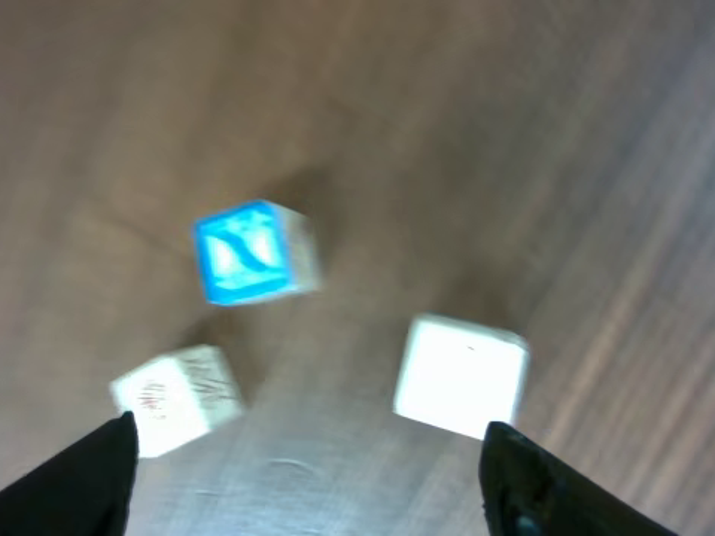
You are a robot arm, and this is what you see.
[request] how far left-right is the blue-marked cube at pixel column 255, row 238 relative to the hand
Answer in centimeters. No need to be exact. Spell it out.
[reply] Two centimetres left.
[request] Using the camera on my hand, how far up or down is the blue-marked cube at pixel column 255, row 238 from where I point (centimeters)? No need to be exact. Spell it out.
[reply] One centimetre up.
[request] Given the gripper's current pointing direction, how far ahead of the fingertips is the blue-marked cube at pixel column 255, row 238 (centimeters)? No need to be exact. Spell it out.
[reply] Eight centimetres.
